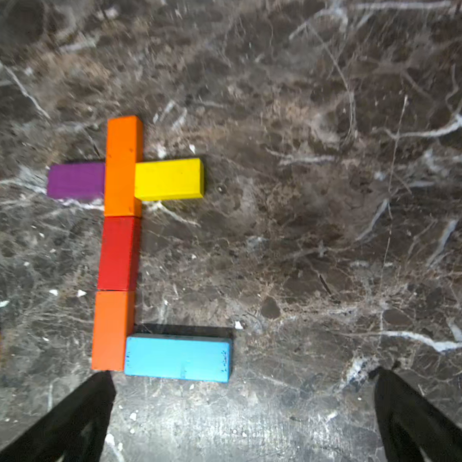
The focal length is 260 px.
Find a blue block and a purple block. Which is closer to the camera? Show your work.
Blue block: pixel (176, 358), depth ≈ 20.8 cm
Purple block: pixel (76, 180), depth ≈ 24.1 cm
Depths: 20.8 < 24.1
Answer: blue block
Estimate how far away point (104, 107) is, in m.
0.26
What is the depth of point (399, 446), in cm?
8.1
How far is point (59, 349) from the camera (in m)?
0.24
